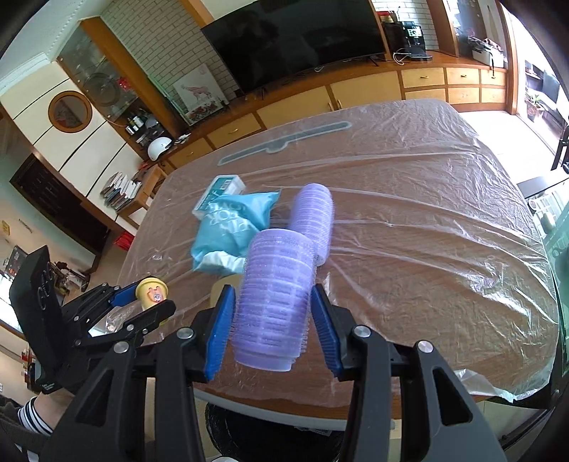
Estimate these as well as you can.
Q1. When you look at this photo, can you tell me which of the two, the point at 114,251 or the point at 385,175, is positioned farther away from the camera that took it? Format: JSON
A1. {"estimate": "point at 114,251"}

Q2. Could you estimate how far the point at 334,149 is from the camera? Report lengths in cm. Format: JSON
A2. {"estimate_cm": 29.8}

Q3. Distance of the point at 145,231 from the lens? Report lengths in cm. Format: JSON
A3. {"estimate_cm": 42.4}

